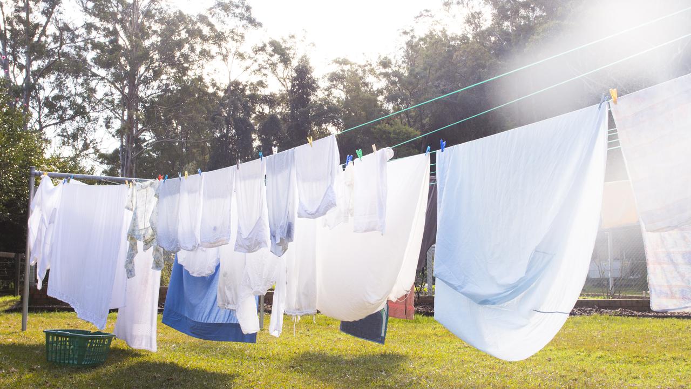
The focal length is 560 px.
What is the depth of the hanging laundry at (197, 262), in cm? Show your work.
Opposite edges: (177, 260), (219, 260)
True size ≈ 36.5 cm
Size in pixels = 219 - 177 = 42 px
Distance = focal length × true size / size in pixels = 560 × 36.5 / 42 = 486.7 cm
